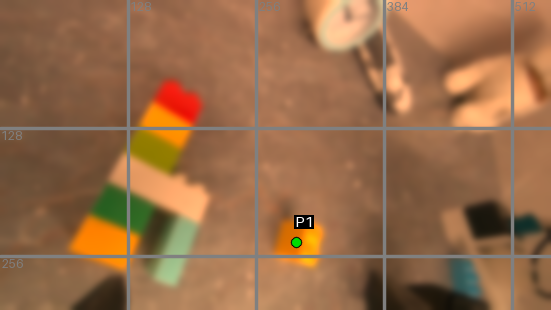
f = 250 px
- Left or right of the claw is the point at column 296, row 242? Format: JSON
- {"result": "right"}
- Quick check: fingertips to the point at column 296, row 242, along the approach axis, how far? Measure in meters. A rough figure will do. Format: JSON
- {"result_m": 0.09}
